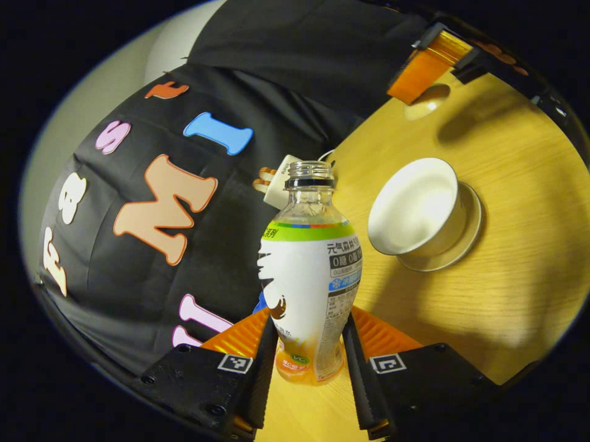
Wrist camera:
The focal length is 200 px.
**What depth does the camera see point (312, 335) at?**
Approximately 9.3 cm

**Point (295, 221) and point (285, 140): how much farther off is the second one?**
Approximately 71.8 cm

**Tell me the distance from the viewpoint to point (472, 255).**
Approximately 11.3 cm

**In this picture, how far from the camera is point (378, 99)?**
Approximately 82.9 cm

